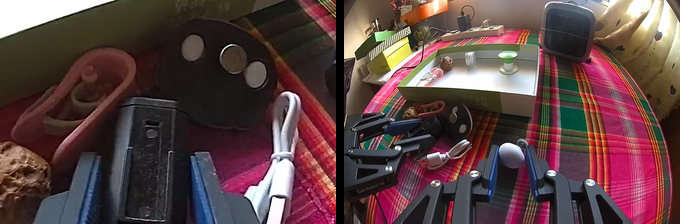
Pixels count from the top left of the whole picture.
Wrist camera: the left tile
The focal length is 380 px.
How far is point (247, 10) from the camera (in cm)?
17.9
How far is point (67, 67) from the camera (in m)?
0.141
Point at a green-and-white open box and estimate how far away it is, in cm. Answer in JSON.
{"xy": [34, 44], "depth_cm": 12.3}
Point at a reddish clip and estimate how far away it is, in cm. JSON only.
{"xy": [83, 99], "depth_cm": 13.2}
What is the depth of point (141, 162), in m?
0.109
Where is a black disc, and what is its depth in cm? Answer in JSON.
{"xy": [218, 99], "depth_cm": 13.3}
